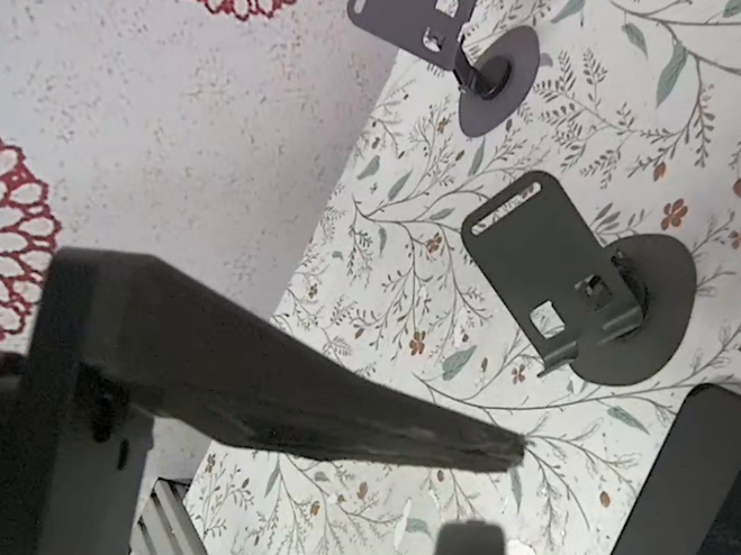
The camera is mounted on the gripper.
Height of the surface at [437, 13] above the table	0.07 m
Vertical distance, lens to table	0.31 m
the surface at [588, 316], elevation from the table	0.05 m
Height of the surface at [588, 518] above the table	0.00 m
